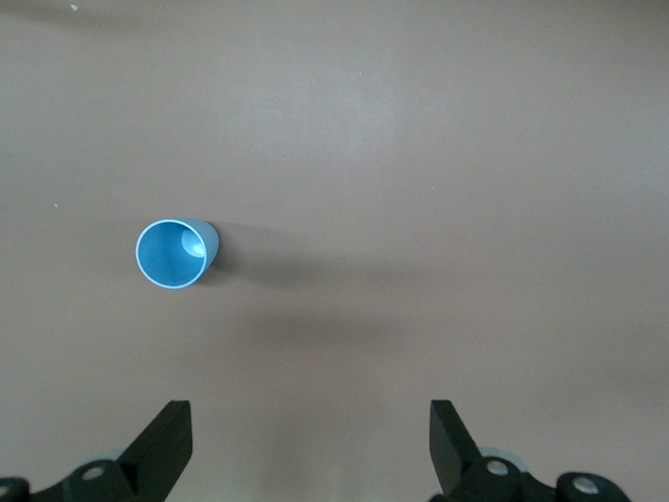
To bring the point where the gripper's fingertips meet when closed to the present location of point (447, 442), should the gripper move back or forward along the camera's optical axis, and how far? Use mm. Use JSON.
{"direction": "back", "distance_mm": 41}

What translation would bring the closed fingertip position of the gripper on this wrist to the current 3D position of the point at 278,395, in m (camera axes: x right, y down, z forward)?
(-0.079, 0.149, 0.444)

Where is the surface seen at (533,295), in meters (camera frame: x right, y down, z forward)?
(0.283, 0.058, 0.583)

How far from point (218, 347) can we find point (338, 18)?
0.47 meters

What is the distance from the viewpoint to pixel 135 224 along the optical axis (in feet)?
1.78

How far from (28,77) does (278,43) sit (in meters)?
0.31

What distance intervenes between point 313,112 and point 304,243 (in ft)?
0.56

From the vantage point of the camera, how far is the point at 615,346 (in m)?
0.61

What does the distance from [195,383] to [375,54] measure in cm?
51.9

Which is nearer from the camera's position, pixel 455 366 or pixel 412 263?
pixel 412 263

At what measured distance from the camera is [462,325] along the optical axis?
59.0 centimetres

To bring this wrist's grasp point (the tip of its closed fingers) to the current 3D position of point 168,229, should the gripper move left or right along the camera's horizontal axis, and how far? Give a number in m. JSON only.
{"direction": "left", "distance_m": 0.201}

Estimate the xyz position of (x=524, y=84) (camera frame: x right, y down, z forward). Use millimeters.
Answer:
(239, -219, 515)

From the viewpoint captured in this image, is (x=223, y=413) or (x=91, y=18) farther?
(x=223, y=413)

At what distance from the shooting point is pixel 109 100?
50.5 cm

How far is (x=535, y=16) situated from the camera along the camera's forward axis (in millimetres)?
497

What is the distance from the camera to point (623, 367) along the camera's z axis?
0.61 metres

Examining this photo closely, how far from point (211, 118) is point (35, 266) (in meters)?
0.32

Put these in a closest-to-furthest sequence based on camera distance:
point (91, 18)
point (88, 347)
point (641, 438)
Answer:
1. point (91, 18)
2. point (88, 347)
3. point (641, 438)

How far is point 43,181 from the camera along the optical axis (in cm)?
52.6

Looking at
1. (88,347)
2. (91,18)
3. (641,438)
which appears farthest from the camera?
(641,438)

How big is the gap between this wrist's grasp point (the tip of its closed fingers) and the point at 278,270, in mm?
408

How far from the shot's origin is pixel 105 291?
1.846 feet

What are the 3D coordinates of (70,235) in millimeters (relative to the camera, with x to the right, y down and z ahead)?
(-361, -27, 543)

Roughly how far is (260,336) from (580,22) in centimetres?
58.6

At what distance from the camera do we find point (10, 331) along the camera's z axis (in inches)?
22.52

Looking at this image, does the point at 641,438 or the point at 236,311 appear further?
the point at 641,438
